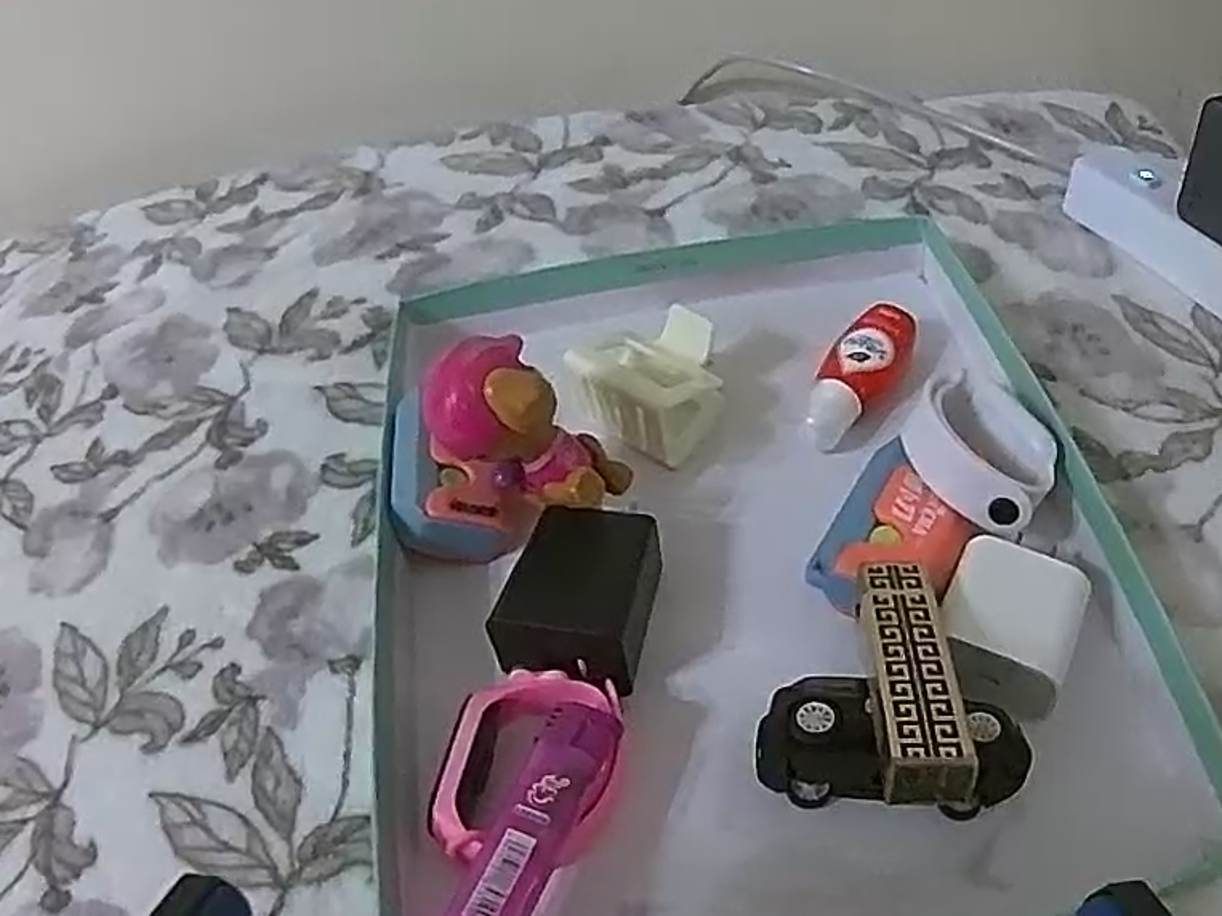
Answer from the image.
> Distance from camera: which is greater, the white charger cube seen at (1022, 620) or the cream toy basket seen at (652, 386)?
the cream toy basket
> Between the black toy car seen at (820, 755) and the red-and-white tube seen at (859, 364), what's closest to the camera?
the black toy car
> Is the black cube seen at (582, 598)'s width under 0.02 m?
nope
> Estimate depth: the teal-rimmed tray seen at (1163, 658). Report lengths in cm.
27.1 cm
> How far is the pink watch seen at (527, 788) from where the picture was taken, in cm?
25.3 cm
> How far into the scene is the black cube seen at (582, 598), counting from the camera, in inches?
11.3 in
